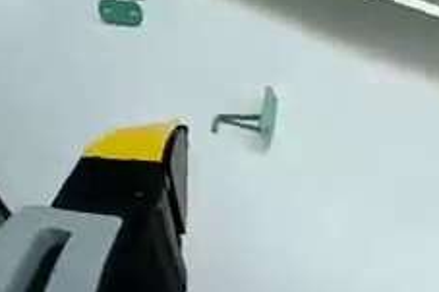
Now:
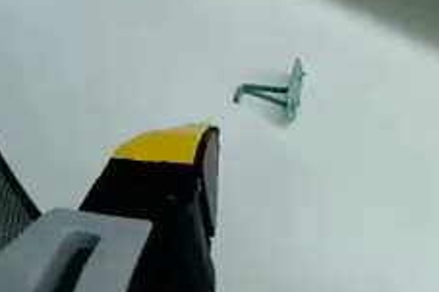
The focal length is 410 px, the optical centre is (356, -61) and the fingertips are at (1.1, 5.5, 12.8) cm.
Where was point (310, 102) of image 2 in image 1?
[284, 125]
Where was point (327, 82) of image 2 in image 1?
[301, 105]
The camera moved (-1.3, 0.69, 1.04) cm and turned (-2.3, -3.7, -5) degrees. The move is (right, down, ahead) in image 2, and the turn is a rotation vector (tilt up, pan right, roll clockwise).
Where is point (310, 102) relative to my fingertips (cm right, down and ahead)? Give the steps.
Match in image 1: (284, 125)
Lens distortion: too large to triangulate
Estimated depth ≈ 25.9 cm
Right of the camera ≈ -3.1 cm
Down from the camera ≈ 10.9 cm
Offset = (right, down, depth) - fingertips = (-3.1, 10.9, 25.9) - (1.1, 5.5, 12.8) = (-4.2, 5.4, 13.1) cm
Is that point where the fingertips would close? no
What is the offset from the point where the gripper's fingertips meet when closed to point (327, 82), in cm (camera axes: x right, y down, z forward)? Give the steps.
Match in image 1: (301, 105)
Lens distortion: too large to triangulate
Estimated depth ≈ 27.7 cm
Right of the camera ≈ -2.1 cm
Down from the camera ≈ 10.1 cm
Offset = (right, down, depth) - fingertips = (-2.1, 10.1, 27.7) - (1.1, 5.5, 12.8) = (-3.2, 4.6, 14.9) cm
Is that point where the fingertips would close? no
